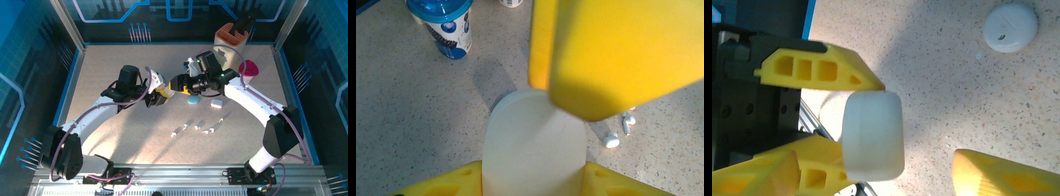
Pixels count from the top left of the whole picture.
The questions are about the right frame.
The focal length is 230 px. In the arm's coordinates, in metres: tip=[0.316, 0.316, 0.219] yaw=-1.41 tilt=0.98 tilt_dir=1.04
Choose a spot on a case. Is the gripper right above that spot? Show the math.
Case: pixel (873, 135)
Where the gripper would land: (1033, 121)
Offset right in the image ≈ -0.010 m
Offset up in the image ≈ 0.009 m, after correcting for the viewing angle (in raw pixels, the point is below the landing spot)
Image right, in the arm's axes = (cos(yaw), sin(yaw)) = (cos(-1.41), sin(-1.41)) = (0.160, -0.987)
Image up, in the arm's axes = (-sin(yaw), cos(yaw)) = (0.987, 0.160)
Move = offset right × image right + offset up × image up = -0.010 × (0.160, -0.987) + 0.009 × (0.987, 0.160) = (0.007, 0.011) m
Target = tip + move = (0.316, 0.316) + (0.007, 0.011) = (0.323, 0.327) m
Length of the move = √(0.007² + 0.011²) = 0.013 m
Lined up (within 0.02 m)? 0.013 < 0.02, so yes
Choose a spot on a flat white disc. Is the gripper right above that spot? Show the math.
Flat white disc: pixel (1010, 27)
Where the gripper would land: (1033, 121)
Offset right in the image ≈ -0.006 m
Offset up in the image ≈ 0.092 m
Image right, in the arm's axes = (cos(yaw), sin(yaw)) = (cos(-1.41), sin(-1.41)) = (0.160, -0.987)
Image up, in the arm's axes = (-sin(yaw), cos(yaw)) = (0.987, 0.160)
Move = offset right × image right + offset up × image up = -0.006 × (0.160, -0.987) + 0.092 × (0.987, 0.160) = (0.090, 0.021) m
Target = tip + move = (0.316, 0.316) + (0.090, 0.021) = (0.406, 0.337) m
Length of the move = √(0.090² + 0.021²) = 0.092 m
Lined up (within 0.02 m)? 0.092 ≥ 0.02, so no
